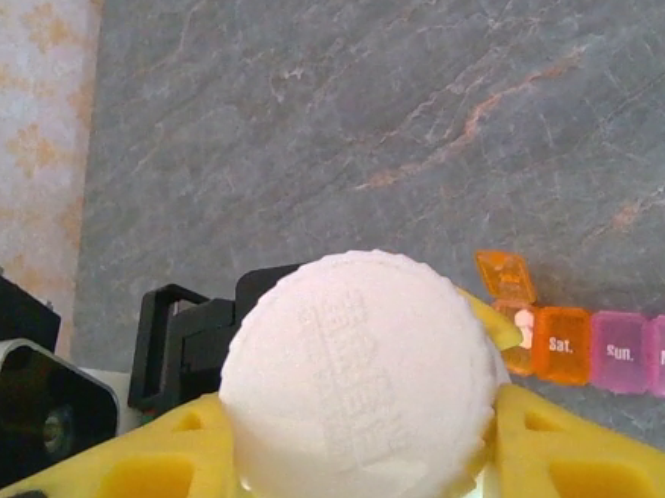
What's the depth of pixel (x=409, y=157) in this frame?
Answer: about 16.0 inches
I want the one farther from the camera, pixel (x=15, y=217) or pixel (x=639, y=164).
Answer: pixel (x=15, y=217)
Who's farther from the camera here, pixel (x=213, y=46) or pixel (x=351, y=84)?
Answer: pixel (x=213, y=46)
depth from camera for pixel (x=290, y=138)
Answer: about 18.7 inches
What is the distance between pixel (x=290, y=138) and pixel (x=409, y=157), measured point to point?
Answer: about 4.4 inches
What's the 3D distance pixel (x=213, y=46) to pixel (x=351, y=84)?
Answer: about 6.7 inches
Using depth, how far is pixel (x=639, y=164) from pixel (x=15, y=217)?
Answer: about 24.0 inches
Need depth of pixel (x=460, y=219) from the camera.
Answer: about 15.0 inches
